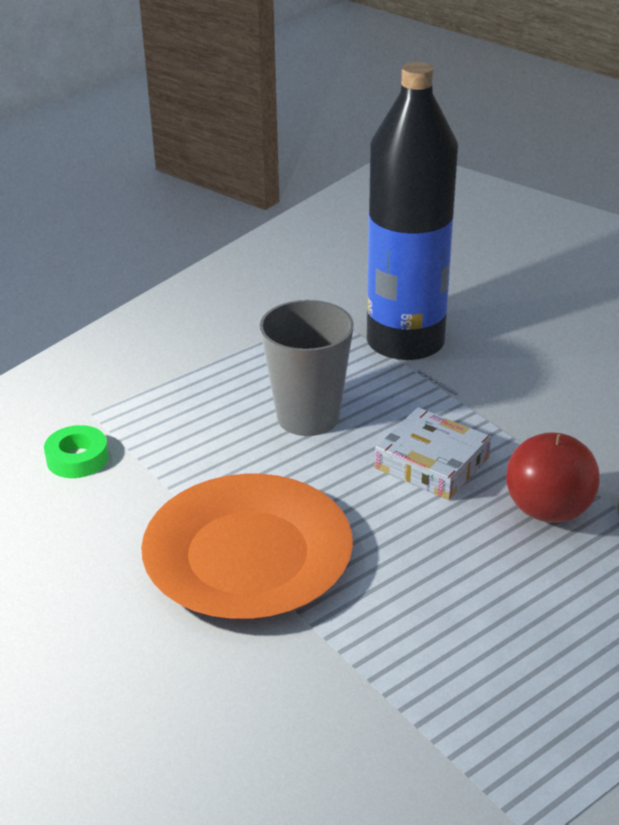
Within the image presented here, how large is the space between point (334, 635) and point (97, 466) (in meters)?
0.312

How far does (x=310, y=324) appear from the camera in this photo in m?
1.183

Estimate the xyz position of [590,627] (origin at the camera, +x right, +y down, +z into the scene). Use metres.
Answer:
(0.231, 0.177, 0.969)

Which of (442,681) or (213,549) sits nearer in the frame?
(442,681)

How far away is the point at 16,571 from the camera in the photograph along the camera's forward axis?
1030 mm

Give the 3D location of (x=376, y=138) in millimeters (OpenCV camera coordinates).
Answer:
(67, -272, 1170)

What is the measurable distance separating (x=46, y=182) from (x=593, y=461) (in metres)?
2.723

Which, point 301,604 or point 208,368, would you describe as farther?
point 208,368

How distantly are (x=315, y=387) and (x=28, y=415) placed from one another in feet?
1.009

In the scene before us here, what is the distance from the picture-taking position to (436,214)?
118.6 centimetres

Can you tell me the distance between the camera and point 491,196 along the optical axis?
160.0cm

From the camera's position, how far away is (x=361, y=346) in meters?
1.309

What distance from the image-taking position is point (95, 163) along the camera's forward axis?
356.4 centimetres

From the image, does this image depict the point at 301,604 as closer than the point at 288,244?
Yes

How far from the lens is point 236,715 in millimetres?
902

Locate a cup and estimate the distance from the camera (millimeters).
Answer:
(307, 371), 1119 millimeters

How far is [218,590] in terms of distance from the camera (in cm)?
100.2

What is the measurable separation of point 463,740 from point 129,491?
0.407 meters

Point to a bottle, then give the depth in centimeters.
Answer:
(410,221), 118.5 centimeters
